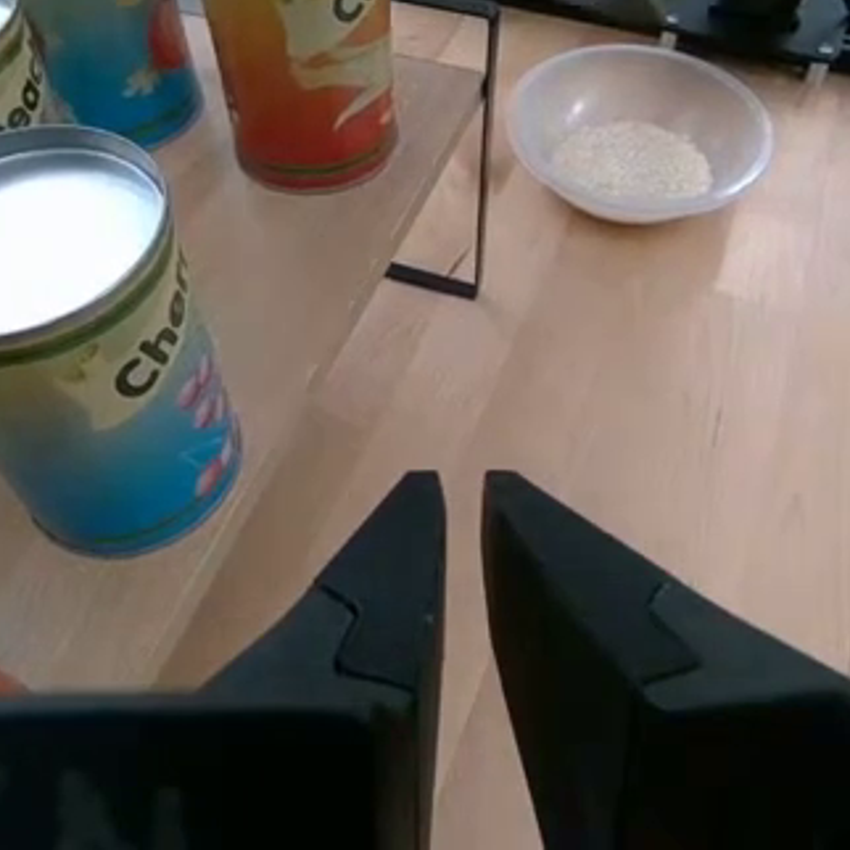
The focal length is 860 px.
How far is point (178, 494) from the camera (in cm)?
23.1
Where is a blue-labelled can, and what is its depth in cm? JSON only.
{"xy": [25, 273], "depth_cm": 18.0}
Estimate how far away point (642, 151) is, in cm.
55.0
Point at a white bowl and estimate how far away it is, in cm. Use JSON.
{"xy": [611, 83], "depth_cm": 56.3}
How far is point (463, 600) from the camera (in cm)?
38.1
